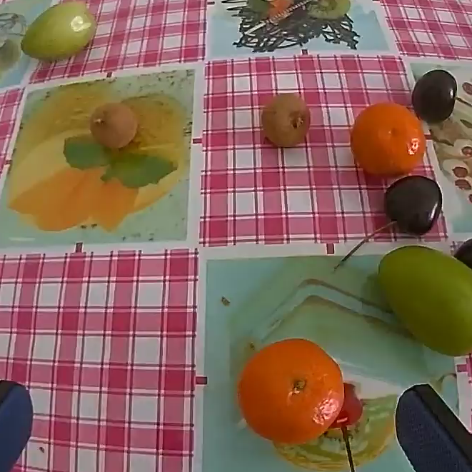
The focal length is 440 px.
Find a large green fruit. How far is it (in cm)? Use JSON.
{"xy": [435, 293], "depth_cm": 15.5}
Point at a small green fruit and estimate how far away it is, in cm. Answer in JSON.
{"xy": [61, 31], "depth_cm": 24.6}
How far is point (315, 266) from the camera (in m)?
0.195
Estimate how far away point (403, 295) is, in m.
0.164
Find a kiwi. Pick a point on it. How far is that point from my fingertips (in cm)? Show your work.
Where the fingertips would meet: pixel (209, 369), depth: about 13.1 cm
Kiwi: pixel (283, 115), depth: about 20.1 cm
Forward = object depth - fingertip depth = 20.1 - 13.1 = 7.0 cm
Right of the fingertips: about 3.5 cm
Down from the fingertips: about -10.2 cm
Distance = sqrt(forward^2 + right^2 + down^2) = sqrt(7.0^2 + 3.5^2 + (-10.2)^2) = 12.9 cm
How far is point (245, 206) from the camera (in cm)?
21.1
